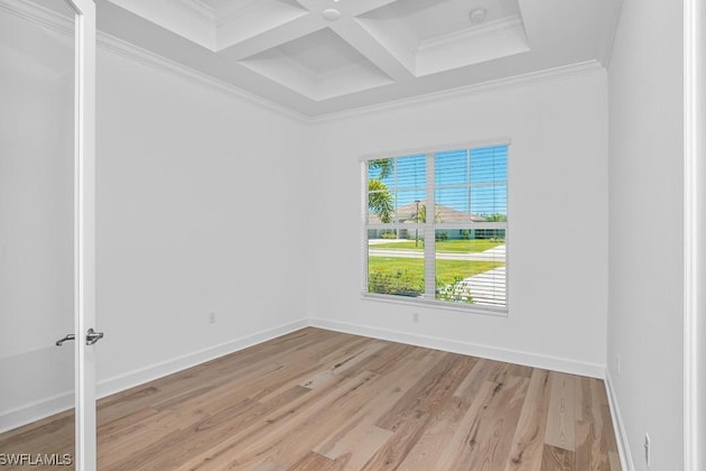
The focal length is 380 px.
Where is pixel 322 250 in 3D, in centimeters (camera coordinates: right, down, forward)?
(-40, 20, 492)

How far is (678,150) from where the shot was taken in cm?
111

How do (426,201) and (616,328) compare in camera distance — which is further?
(426,201)

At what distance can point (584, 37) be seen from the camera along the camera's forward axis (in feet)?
9.27

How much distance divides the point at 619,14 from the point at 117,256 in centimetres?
397

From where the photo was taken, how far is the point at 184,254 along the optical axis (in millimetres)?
3483

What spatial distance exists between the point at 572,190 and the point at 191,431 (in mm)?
3544

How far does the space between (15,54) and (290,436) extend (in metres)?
2.31

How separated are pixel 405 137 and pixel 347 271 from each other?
5.74 feet

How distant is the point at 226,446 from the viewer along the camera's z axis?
2.26 meters

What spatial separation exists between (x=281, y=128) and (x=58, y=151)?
10.3ft

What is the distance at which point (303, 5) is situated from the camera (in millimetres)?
2526

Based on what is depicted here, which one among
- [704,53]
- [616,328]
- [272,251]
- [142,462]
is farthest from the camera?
[272,251]

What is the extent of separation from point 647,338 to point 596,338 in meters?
1.95

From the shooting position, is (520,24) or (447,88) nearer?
(520,24)

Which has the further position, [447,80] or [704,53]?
[447,80]

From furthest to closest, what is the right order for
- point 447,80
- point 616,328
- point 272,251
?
1. point 272,251
2. point 447,80
3. point 616,328

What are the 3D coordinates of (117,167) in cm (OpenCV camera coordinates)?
(-185, -53, 298)

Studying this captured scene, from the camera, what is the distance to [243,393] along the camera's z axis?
298 centimetres

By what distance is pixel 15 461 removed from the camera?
4.51ft

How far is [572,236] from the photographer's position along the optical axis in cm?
339

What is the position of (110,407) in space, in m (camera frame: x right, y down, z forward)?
(-1.73, 1.23, 2.71)

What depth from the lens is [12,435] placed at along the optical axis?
1345 mm
